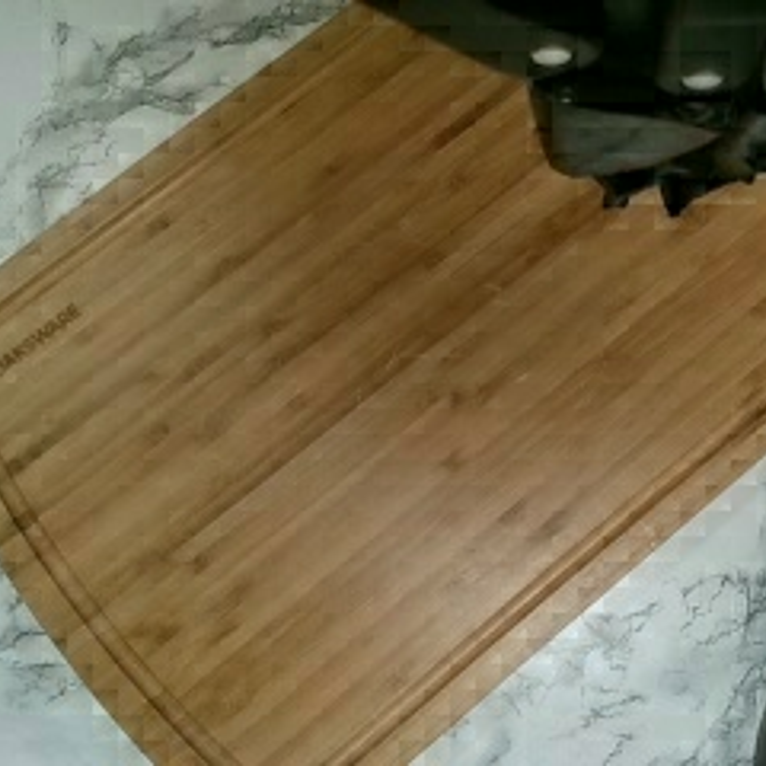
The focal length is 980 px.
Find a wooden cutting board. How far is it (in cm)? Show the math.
Location: (394, 432)
Opposite edges: (225, 100), (597, 596)
Apparent size = √((597 − 225)² + (596 − 100)²) = 620 px
True size ≈ 29.3 cm
Distance = focal length × true size / apparent size = 980 × 29.3 / 620 = 46.3 cm
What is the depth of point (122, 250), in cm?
46.7
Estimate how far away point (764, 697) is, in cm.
43.9
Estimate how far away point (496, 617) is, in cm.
43.4
